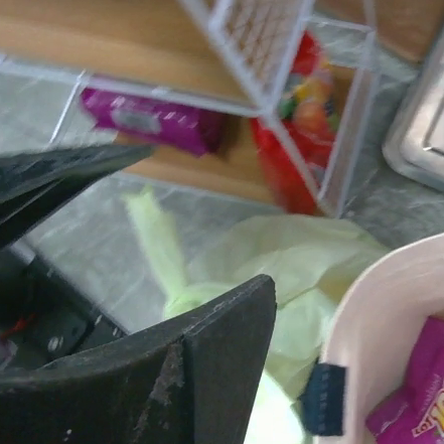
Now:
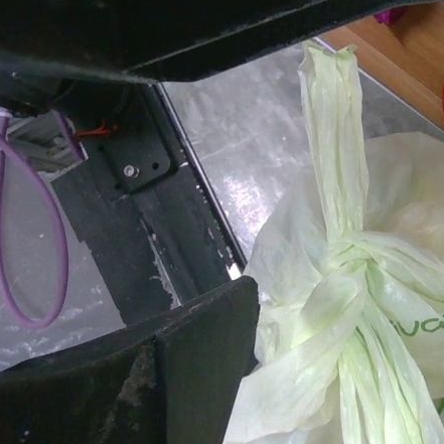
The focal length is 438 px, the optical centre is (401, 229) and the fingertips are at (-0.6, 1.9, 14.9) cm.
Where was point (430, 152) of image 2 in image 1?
[263, 225]
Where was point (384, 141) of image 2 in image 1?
[230, 232]
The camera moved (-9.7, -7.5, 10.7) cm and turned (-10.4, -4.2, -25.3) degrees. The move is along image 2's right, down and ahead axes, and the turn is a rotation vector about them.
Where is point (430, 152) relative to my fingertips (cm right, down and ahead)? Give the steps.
Match in image 1: (263, 225)
Lens distortion: small
Without the rotation = (263, 225) rotated by (10.4, 4.2, 25.3) degrees = (326, 95)
Shift in x = 326 - 430 = -104 px
Pixels from centre = 326 - 401 = -75 px
Depth = (focal length * move right - pixels from centre * move ahead) / shift = (438 * (-9.7) - (-75) * 10.7) / (-104) = (-4248.6 - (-802.5)) / (-104) = -3446.1 / (-104) = 33.1 cm
Right of the camera = (x - centre x) * depth / focal length = (430 - 401) * 33.1 / 438 = 2.2 cm
Down from the camera = (y - centre y) * depth / focal length = (152 - 229) * 33.1 / 438 = -5.8 cm
From the fingertips = (right, down, depth) - fingertips = (2.2, -5.8, 33.1) - (-0.6, 1.9, 14.9) = (2.8, -7.7, 18.2) cm
Between the fingers? no
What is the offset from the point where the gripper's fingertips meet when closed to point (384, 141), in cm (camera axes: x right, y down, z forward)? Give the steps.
Match in image 1: (230, 232)
Lens distortion: small
Without the rotation = (230, 232) rotated by (10.4, 4.2, 25.3) degrees = (293, 88)
Shift in x = 293 - 384 = -91 px
Pixels from centre = 293 - 401 = -108 px
Depth = (focal length * move right - pixels from centre * move ahead) / shift = (438 * (-9.7) - (-108) * 10.7) / (-91) = (-4248.6 - (-1155.6)) / (-91) = -3093 / (-91) = 34.0 cm
Right of the camera = (x - centre x) * depth / focal length = (384 - 401) * 34.0 / 438 = -1.3 cm
Down from the camera = (y - centre y) * depth / focal length = (141 - 229) * 34.0 / 438 = -6.8 cm
From the fingertips = (right, down, depth) - fingertips = (-1.3, -6.8, 34.0) - (-0.6, 1.9, 14.9) = (-0.7, -8.7, 19.1) cm
Between the fingers? no
